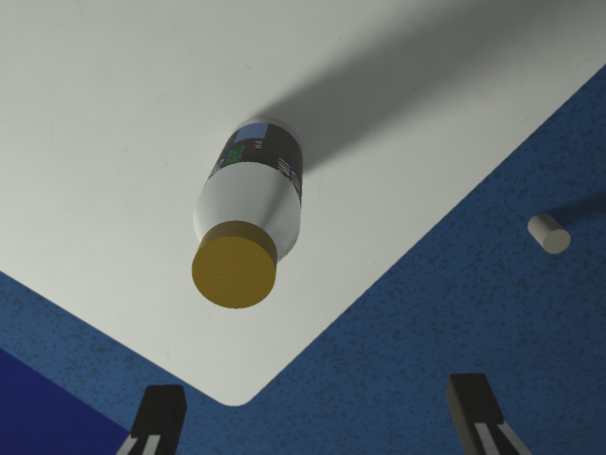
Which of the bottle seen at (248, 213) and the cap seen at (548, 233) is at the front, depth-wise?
bottle
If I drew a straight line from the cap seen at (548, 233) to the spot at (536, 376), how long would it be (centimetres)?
13.6
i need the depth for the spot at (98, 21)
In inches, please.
11.0
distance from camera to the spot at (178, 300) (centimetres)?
35.5
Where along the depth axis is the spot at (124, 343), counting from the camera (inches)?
14.7
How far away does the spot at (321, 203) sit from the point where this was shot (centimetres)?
32.2
